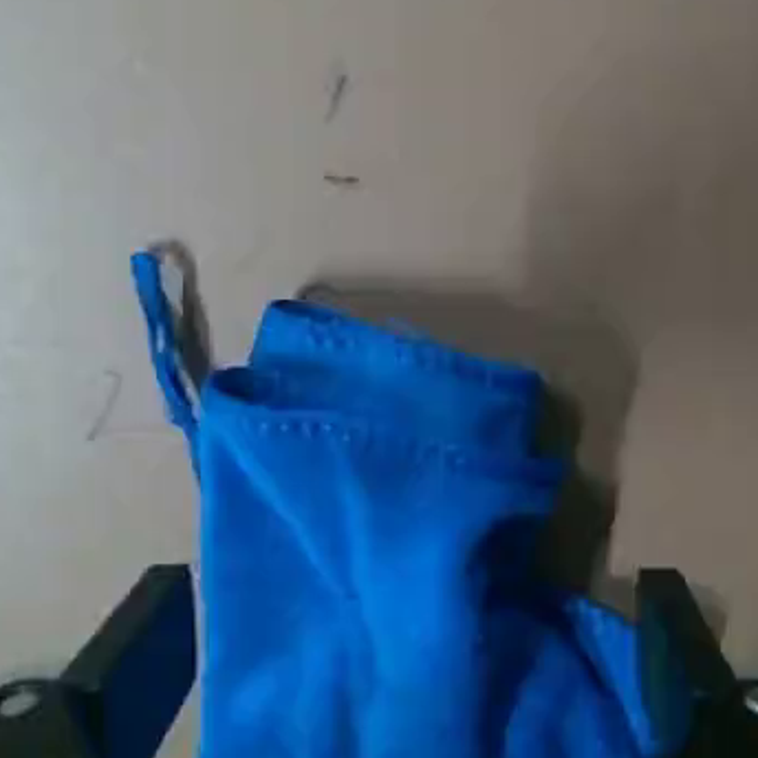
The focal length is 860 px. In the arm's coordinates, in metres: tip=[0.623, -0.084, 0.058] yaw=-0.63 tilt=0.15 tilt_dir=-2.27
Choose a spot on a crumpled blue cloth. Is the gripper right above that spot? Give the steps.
Crumpled blue cloth: pixel (399, 545)
Going straight down, the gripper lands at: (427, 527)
Offset right in the picture ≈ -0.006 m
Offset up in the picture ≈ -0.006 m
Picture right, in the arm's axes = (cos(yaw), sin(yaw)) = (cos(-0.63), sin(-0.63)) = (0.808, -0.589)
Picture up, in the arm's axes = (-sin(yaw), cos(yaw)) = (0.589, 0.808)
Move = offset right * picture right + offset up * picture up = -0.006 * (0.808, -0.589) + (-0.006) * (0.589, 0.808) = (-0.008, -0.001) m
Goal = tip + move = (0.623, -0.084) + (-0.008, -0.001) = (0.615, -0.085) m
Distance to move = sqrt((-0.008)^2 + (-0.001)^2) = 0.008 m
Lined up (within 0.02 m)? 0.008 < 0.02, so yes
